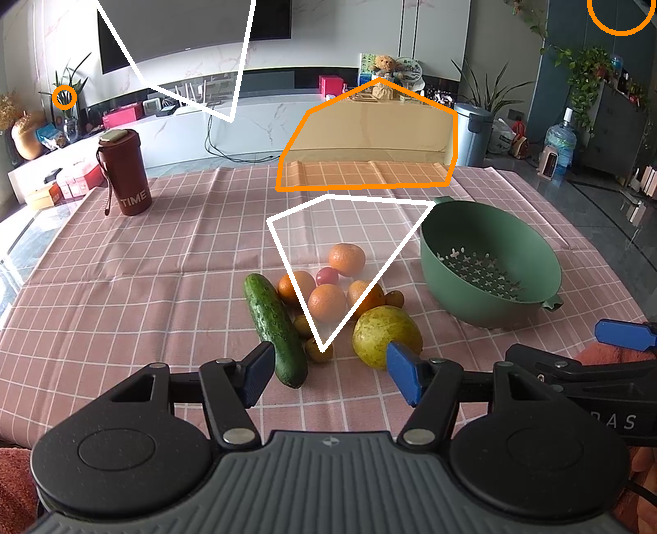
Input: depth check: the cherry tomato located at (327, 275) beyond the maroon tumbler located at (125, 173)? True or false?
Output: False.
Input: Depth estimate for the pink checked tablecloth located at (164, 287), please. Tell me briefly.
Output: About 0.368m from the camera.
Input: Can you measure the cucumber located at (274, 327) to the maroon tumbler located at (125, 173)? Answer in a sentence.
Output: That's roughly 0.415m.
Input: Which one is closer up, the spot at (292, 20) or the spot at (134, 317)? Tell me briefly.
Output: the spot at (134, 317)
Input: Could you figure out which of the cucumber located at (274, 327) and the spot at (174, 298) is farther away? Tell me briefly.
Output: The spot at (174, 298).
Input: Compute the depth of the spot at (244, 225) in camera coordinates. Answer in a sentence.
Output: I'd say 0.475m.
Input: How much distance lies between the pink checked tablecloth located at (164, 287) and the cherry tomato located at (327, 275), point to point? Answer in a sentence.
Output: It comes to 0.218m.
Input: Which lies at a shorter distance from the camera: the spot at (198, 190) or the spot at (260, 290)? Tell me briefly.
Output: Going with the spot at (260, 290).
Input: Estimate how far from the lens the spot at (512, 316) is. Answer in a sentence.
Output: I'd say 0.286m.
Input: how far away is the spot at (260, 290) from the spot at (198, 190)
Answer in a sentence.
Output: It's about 0.355m.
